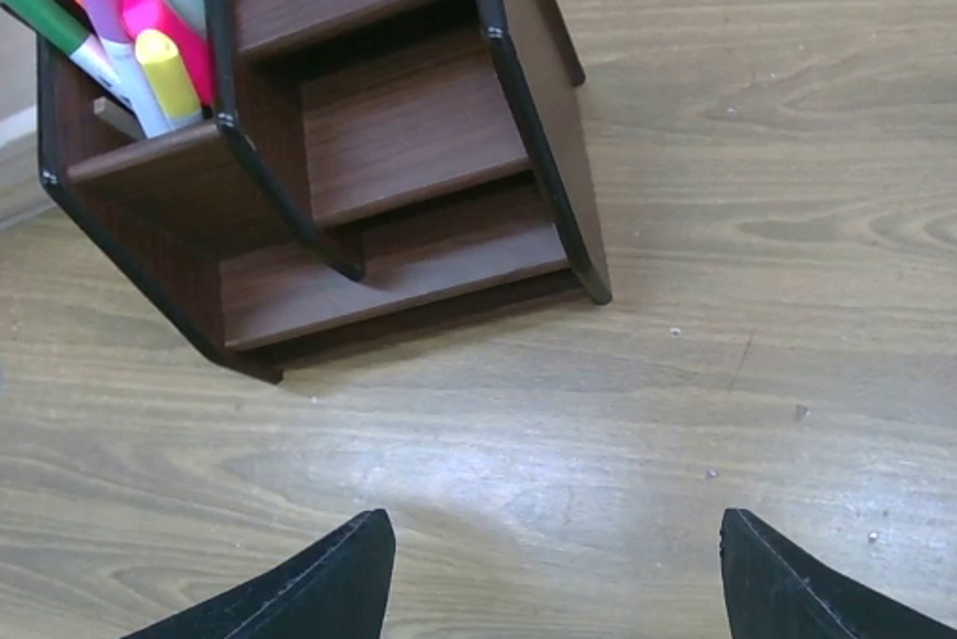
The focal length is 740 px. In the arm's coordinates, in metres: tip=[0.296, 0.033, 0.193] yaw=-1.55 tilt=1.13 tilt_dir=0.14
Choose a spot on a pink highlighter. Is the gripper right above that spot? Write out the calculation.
Pink highlighter: pixel (145, 10)
Spot straight below the gripper: (673, 573)
Error right in the image ~ -0.147 m
Error up in the image ~ 0.179 m
Image right, in the arm's axes = (cos(yaw), sin(yaw)) = (cos(-1.55), sin(-1.55)) = (0.021, -1.000)
Image up, in the arm's axes = (-sin(yaw), cos(yaw)) = (1.000, 0.021)
Move = error right * image right + error up * image up = -0.147 * (0.021, -1.000) + 0.179 * (1.000, 0.021) = (0.176, 0.151) m
New position = tip + move = (0.296, 0.033) + (0.176, 0.151) = (0.472, 0.184) m
Length of the move = sqrt(0.176**2 + 0.151**2) = 0.232 m
Lined up (within 0.02 m)? 0.232 >= 0.02, so no
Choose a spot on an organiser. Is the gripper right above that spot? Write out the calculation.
Organiser: pixel (383, 176)
Spot straight below the gripper: (673, 573)
Error right in the image ~ -0.096 m
Error up in the image ~ 0.151 m
Image right, in the arm's axes = (cos(yaw), sin(yaw)) = (cos(-1.55), sin(-1.55)) = (0.021, -1.000)
Image up, in the arm's axes = (-sin(yaw), cos(yaw)) = (1.000, 0.021)
Move = error right * image right + error up * image up = -0.096 * (0.021, -1.000) + 0.151 * (1.000, 0.021) = (0.149, 0.099) m
New position = tip + move = (0.296, 0.033) + (0.149, 0.099) = (0.445, 0.132) m
Length of the move = sqrt(0.149**2 + 0.099**2) = 0.179 m
Lined up (within 0.02 m)? 0.179 >= 0.02, so no
